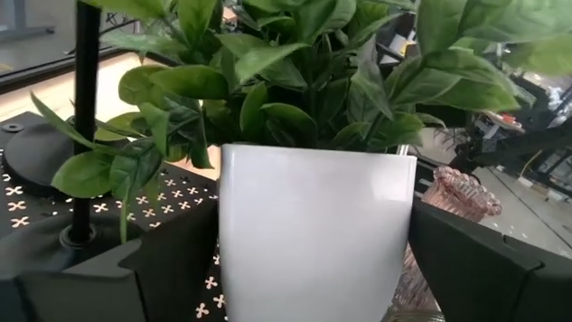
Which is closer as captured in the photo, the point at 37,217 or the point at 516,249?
the point at 516,249

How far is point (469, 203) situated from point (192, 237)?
148 millimetres

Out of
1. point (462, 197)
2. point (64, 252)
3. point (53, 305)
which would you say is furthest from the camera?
point (462, 197)

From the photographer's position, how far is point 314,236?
83mm

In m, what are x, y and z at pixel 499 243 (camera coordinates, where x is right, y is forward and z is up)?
(0.051, 0.069, -0.020)

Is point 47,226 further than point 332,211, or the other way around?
point 47,226

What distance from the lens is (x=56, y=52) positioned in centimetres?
239.2

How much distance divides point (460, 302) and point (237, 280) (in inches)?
2.44

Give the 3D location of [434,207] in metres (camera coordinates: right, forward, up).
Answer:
(0.048, 0.095, -0.015)

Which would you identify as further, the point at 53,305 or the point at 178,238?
the point at 178,238

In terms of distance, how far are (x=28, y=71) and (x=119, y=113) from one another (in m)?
0.146

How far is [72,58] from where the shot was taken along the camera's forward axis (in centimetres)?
55.1

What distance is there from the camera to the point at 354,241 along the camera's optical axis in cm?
8.5

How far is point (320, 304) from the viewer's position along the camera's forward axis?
86mm

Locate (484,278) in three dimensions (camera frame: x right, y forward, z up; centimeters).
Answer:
(4.8, 6.9, -2.8)

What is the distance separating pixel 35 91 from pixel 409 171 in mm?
566

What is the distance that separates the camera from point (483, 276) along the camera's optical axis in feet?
0.226

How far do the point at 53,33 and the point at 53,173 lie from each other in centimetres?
335.1

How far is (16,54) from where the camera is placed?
2134mm

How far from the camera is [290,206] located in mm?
82

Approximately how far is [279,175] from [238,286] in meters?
0.035

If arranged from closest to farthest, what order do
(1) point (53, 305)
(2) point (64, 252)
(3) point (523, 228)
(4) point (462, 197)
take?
(1) point (53, 305) < (2) point (64, 252) < (4) point (462, 197) < (3) point (523, 228)

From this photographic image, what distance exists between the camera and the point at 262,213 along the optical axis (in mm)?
82
